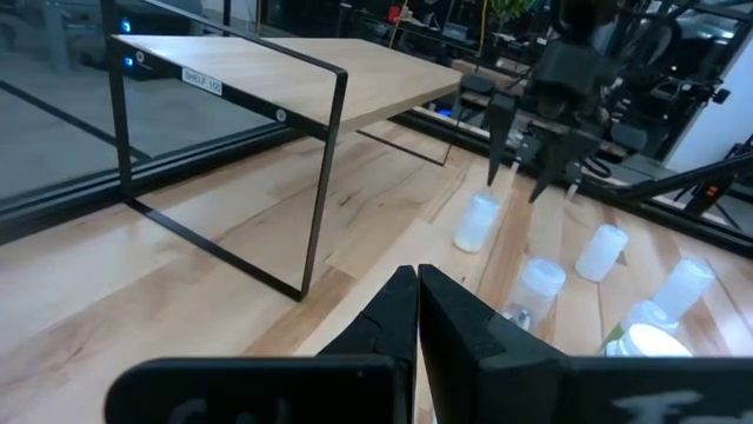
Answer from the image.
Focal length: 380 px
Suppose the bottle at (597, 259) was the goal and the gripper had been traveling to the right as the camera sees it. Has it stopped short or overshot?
Stopped short

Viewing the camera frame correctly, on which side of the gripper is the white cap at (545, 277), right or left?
Right

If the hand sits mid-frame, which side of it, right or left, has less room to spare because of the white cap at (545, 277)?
Right

